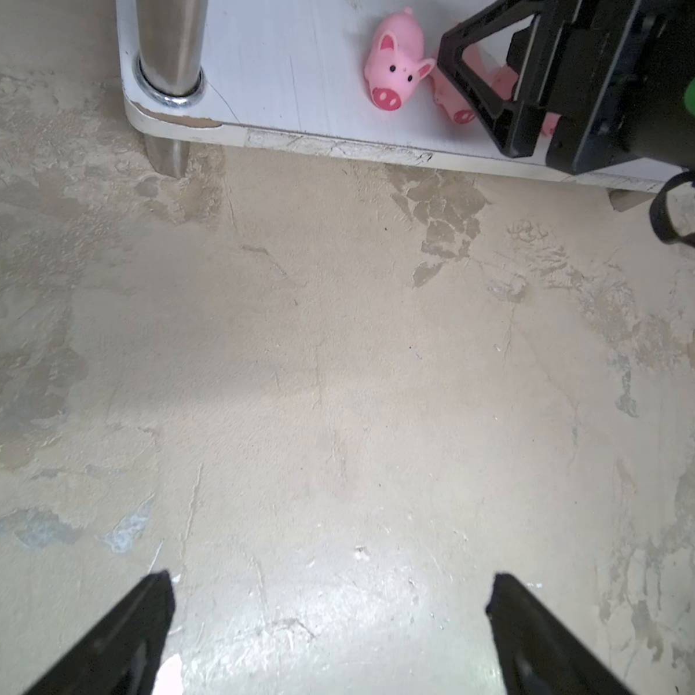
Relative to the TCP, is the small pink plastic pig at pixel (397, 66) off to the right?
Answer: Yes
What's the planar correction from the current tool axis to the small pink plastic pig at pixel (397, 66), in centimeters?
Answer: Move the gripper 3.9 centimeters right and 11.6 centimeters up.
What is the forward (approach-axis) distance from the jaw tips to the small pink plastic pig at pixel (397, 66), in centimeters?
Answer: I'd say 19.0 centimeters.
